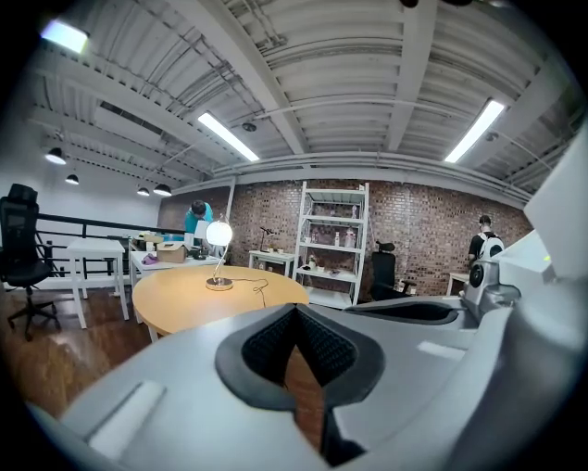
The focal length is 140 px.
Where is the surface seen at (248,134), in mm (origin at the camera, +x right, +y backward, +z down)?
(-894, -2324, -1984)

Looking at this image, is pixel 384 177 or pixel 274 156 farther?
pixel 274 156

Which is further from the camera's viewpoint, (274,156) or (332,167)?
(274,156)

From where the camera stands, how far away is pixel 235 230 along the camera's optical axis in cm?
339.1

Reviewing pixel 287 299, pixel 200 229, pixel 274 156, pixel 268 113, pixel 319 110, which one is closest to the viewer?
pixel 287 299

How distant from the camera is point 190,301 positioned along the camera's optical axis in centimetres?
48.9

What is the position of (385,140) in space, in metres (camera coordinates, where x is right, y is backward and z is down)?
(1.586, -1.874, -1.642)

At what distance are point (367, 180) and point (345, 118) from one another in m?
1.203

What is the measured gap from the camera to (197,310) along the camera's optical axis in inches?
17.53

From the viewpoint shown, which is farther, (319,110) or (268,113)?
(319,110)

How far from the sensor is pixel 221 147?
2.737m

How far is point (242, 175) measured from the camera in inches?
136.72

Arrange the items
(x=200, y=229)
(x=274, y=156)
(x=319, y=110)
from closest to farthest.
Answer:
(x=200, y=229) < (x=319, y=110) < (x=274, y=156)

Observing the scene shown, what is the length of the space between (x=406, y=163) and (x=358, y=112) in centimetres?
116.4

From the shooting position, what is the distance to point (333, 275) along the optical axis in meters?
1.934

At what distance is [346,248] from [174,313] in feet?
6.274

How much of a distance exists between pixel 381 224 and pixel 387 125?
169.5 cm

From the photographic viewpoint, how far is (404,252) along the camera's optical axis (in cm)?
209.5

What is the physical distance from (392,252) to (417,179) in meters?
1.524

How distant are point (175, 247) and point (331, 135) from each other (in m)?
2.811

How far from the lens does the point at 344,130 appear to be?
6.499 ft

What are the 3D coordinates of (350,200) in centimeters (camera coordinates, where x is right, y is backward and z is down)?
(100.6, -234.4, -61.9)

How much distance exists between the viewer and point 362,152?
1.945 m
